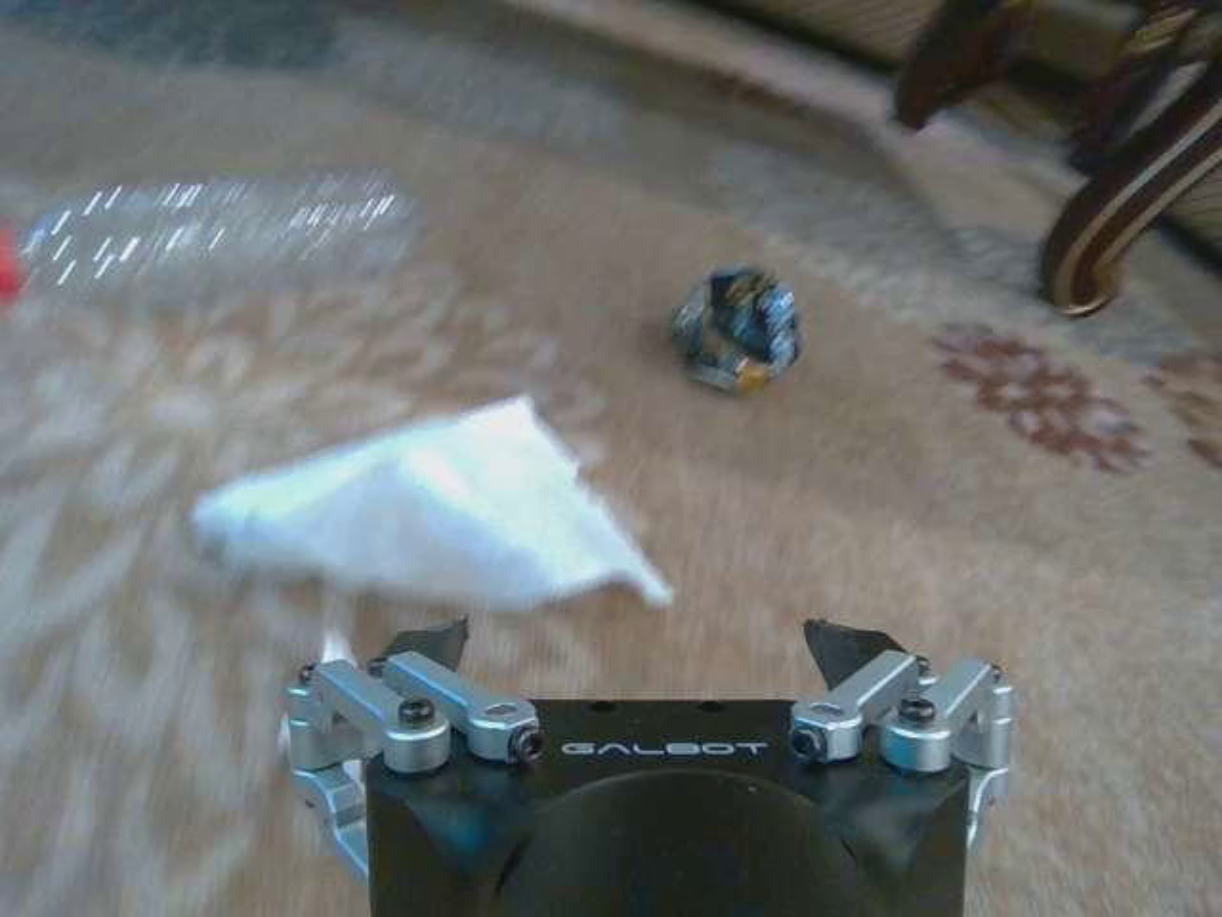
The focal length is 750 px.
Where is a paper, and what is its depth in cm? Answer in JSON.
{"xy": [421, 507], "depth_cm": 29.6}
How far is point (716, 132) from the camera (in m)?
0.996
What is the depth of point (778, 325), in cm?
50.4
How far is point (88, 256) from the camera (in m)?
0.363
